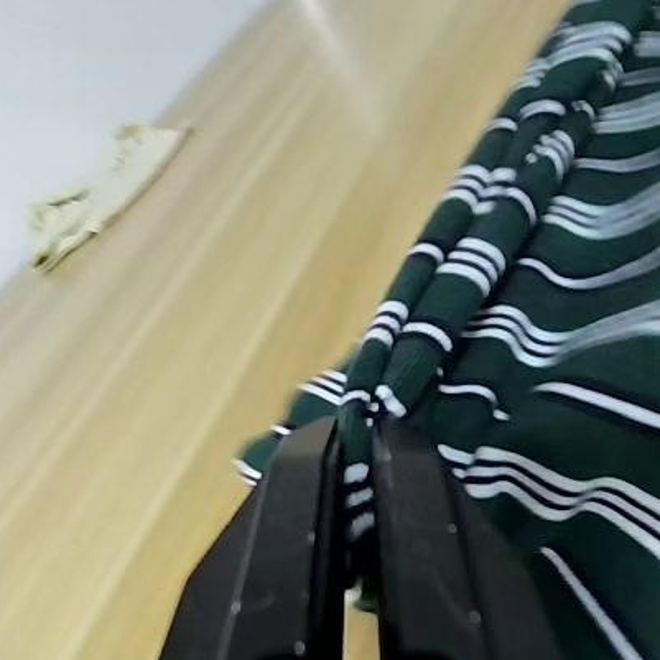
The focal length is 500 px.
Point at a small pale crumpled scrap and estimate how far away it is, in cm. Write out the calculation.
Position in the image: (107, 190)
Endpoints: (33, 252), (167, 128)
Size in pixels = sqrt((167 - 33)^2 + (252 - 128)^2) = 183 px
True size ≈ 21.8 cm
Depth = focal length * true size / size in pixels = 500 * 21.8 / 183 = 59.6 cm
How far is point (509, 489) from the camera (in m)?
0.103
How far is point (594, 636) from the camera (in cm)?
8.0
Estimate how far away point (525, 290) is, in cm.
14.4
